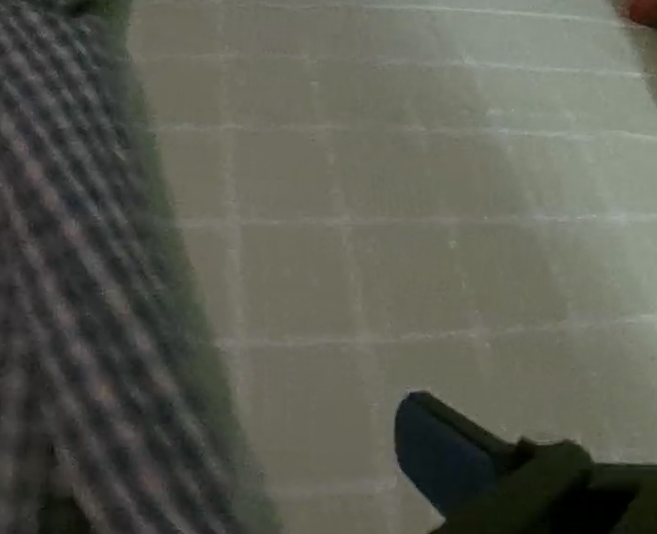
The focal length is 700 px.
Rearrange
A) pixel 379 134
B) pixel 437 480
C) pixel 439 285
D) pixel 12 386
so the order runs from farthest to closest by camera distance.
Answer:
pixel 379 134, pixel 439 285, pixel 12 386, pixel 437 480

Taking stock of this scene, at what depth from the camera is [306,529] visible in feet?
0.55

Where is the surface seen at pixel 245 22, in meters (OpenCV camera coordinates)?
(-0.034, -0.106, 0.291)

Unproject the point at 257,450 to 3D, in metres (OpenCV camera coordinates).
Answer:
(-0.017, 0.048, 0.177)

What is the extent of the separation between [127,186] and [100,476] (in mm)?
89

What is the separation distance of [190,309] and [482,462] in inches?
4.72

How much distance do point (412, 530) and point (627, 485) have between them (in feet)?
0.31

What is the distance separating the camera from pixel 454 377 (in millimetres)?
200

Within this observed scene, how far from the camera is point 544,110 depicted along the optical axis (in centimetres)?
28.4

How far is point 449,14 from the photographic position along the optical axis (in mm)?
319

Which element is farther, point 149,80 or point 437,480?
point 149,80

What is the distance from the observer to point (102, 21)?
267mm

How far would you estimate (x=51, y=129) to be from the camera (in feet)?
0.68

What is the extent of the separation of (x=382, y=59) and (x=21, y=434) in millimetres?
207

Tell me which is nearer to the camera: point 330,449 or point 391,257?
point 330,449

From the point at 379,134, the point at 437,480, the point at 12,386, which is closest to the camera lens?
the point at 437,480

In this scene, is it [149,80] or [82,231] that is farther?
[149,80]

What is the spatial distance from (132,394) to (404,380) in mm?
76

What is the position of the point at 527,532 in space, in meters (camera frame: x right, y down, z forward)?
(0.024, 0.030, 0.075)

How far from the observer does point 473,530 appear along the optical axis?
2.88 inches

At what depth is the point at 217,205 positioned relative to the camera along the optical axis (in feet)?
0.74

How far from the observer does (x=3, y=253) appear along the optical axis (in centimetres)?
19.7

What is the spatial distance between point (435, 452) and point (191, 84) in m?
0.19
